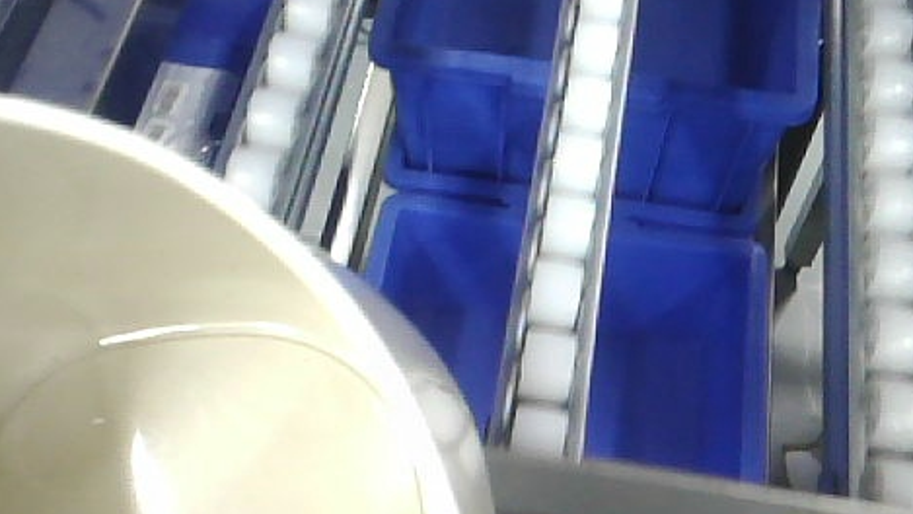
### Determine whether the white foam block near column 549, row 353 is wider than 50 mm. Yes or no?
No

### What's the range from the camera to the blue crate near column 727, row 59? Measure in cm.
82.3 cm

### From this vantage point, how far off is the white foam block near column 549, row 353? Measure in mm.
415 mm

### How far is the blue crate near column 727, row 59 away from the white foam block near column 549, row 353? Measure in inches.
20.0 in

